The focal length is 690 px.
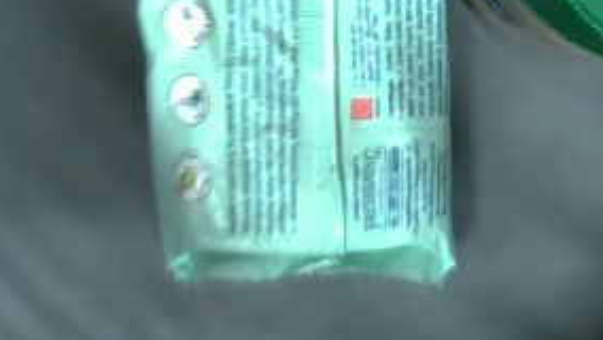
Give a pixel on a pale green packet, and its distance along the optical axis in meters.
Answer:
[296,26], 0.165 meters

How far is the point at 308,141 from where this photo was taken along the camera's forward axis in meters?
0.170

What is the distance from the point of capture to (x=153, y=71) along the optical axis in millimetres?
172

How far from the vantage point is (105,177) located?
0.205m

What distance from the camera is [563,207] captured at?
0.637 ft

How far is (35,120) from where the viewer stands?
20.3 centimetres

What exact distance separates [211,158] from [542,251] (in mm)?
100

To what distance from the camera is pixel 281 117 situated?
169 mm

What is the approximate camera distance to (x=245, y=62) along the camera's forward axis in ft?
0.551

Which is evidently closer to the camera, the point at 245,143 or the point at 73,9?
the point at 245,143

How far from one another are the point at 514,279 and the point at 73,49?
14.1 cm

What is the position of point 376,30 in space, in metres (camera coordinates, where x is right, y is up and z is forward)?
(0.018, 0.033, 0.164)

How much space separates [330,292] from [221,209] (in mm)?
49

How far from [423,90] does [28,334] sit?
13.8cm

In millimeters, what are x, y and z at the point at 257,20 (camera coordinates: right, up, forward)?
(-10, 35, 166)

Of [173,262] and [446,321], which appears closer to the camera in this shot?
[173,262]

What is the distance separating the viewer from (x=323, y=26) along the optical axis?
16.4 cm
